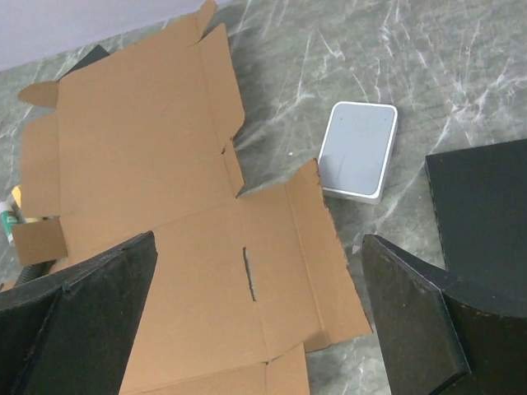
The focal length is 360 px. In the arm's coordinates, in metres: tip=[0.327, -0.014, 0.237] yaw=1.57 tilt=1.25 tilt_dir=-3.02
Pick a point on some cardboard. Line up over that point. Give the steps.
Cardboard: pixel (131, 170)
Where the gripper would land: (342, 288)
Gap right in the picture ≈ -0.276 m
Gap up in the picture ≈ 0.165 m
Picture right, in the arm's axes = (cos(yaw), sin(yaw)) = (cos(1.57), sin(1.57)) = (0.001, 1.000)
Picture up, in the arm's axes = (-sin(yaw), cos(yaw)) = (-1.000, 0.001)
Move = gap right · picture right + gap up · picture up = -0.276 · (0.001, 1.000) + 0.165 · (-1.000, 0.001) = (-0.165, -0.276) m
Target = tip + move = (0.327, -0.014) + (-0.165, -0.276) = (0.162, -0.290) m
Distance to move = √((-0.165)² + (-0.276)²) = 0.322 m
Already lined up (within 0.02 m)? 0.322 ≥ 0.02, so no
